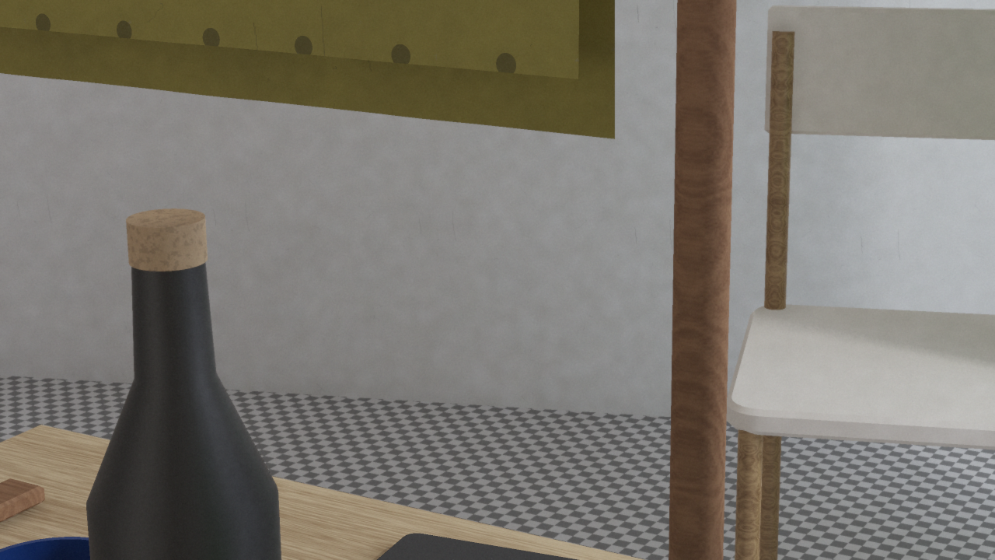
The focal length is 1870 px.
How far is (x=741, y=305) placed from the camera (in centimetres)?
328.9

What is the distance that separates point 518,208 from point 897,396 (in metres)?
1.31

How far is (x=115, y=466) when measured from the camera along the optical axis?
726 millimetres

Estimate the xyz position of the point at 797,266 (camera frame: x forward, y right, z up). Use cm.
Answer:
(324.8, 52.0, 2.4)

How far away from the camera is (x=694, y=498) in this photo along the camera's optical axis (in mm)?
854

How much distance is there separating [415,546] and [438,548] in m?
0.01

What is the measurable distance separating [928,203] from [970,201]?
0.226 ft

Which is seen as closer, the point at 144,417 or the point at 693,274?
the point at 144,417

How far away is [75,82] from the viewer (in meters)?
3.44

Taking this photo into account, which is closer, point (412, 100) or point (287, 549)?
point (412, 100)

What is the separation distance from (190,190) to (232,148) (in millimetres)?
118

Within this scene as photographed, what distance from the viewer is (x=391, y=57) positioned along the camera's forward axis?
2.865 ft

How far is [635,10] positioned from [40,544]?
2.39 m

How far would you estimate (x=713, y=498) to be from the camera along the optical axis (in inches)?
33.67

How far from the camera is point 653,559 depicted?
278.8cm

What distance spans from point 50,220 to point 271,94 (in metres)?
2.67

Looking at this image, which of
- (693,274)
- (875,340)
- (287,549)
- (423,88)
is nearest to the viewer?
(693,274)

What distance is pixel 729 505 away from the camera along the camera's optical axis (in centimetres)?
298.3

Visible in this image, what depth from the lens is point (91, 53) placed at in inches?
40.08

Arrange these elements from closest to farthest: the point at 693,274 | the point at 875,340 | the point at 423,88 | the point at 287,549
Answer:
1. the point at 693,274
2. the point at 423,88
3. the point at 287,549
4. the point at 875,340

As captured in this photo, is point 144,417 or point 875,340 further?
point 875,340

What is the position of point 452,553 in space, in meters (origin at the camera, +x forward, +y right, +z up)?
(1.122, -0.027, -0.164)

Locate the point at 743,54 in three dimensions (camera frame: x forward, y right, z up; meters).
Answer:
(3.168, 0.416, 0.381)
